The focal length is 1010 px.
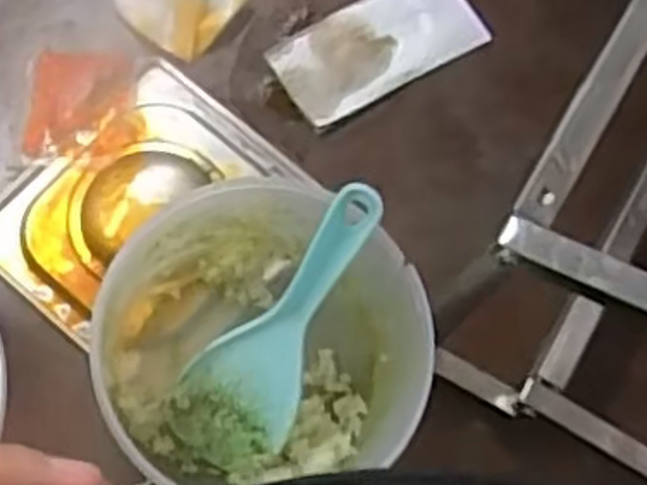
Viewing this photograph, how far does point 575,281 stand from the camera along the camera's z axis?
41.2 centimetres

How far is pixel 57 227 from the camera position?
624 mm

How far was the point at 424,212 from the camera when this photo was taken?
0.66 metres

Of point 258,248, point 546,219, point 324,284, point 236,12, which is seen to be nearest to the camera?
point 546,219

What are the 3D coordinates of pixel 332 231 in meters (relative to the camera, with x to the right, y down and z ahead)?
(0.005, -0.006, 0.524)

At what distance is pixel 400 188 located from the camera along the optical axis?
0.66 metres

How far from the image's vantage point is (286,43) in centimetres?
68.1

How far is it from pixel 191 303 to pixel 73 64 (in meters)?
0.18

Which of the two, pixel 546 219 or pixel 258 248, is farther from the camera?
pixel 258 248

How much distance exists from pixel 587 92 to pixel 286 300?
19.3 centimetres

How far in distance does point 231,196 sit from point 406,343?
0.13 m

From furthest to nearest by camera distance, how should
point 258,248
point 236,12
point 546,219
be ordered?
point 236,12 → point 258,248 → point 546,219

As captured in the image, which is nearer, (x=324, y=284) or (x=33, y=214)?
(x=324, y=284)

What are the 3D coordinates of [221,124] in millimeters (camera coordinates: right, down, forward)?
(-67, -78, 662)

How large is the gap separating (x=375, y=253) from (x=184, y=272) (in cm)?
13.8

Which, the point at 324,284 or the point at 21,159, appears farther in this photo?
the point at 21,159

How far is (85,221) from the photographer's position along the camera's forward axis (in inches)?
24.46

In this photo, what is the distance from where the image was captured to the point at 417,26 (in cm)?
69.2

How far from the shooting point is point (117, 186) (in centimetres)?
62.0

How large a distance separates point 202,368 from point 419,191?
0.19 meters

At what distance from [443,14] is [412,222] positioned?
14.8 centimetres

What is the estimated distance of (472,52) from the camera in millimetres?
691

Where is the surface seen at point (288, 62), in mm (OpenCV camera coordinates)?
(-24, -120, 678)
